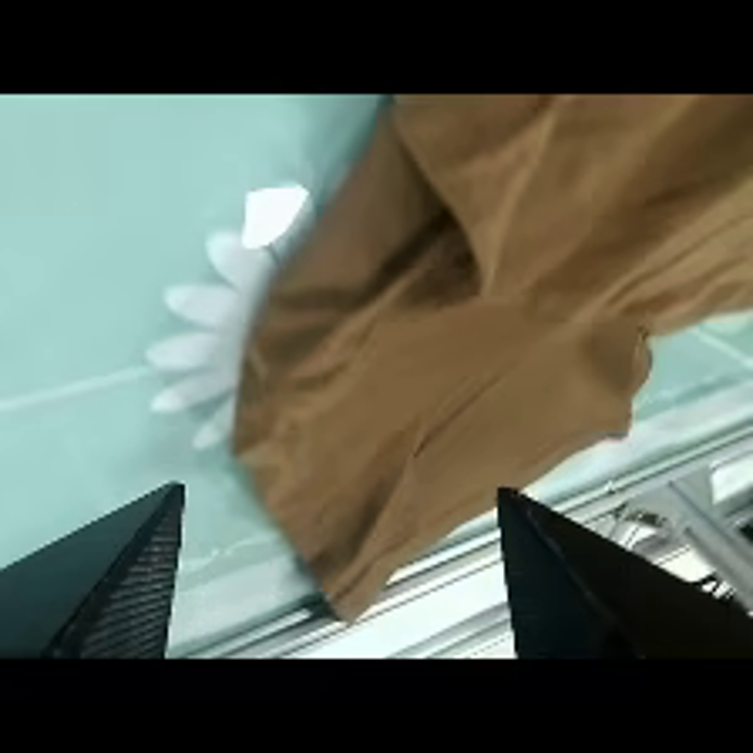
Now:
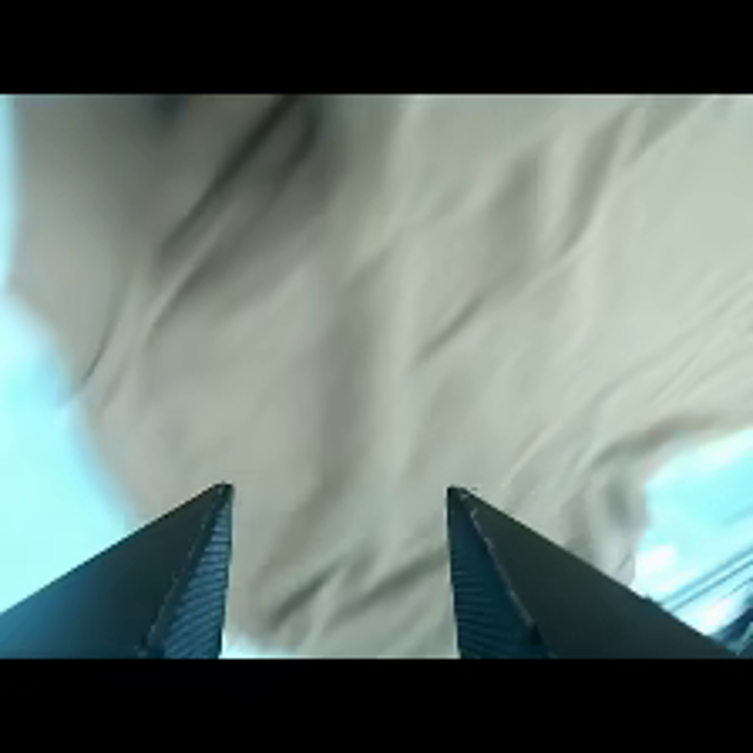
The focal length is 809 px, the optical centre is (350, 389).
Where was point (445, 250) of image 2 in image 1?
out of view
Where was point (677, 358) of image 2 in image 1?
out of view
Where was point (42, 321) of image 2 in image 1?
out of view
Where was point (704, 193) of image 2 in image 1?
out of view
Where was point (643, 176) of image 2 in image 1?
out of view
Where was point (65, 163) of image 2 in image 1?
out of view
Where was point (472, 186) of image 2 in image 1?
out of view
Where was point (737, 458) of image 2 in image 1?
out of view
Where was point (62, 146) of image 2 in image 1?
out of view
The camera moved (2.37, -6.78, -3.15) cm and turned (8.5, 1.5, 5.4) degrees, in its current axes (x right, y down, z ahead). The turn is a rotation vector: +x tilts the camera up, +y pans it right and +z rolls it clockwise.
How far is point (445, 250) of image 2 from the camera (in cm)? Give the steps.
Same point in image 1: out of view, so can't triangulate
Estimated depth ≈ 25.5 cm
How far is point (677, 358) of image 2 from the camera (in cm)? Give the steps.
Same point in image 1: out of view, so can't triangulate
Estimated depth ≈ 38.2 cm
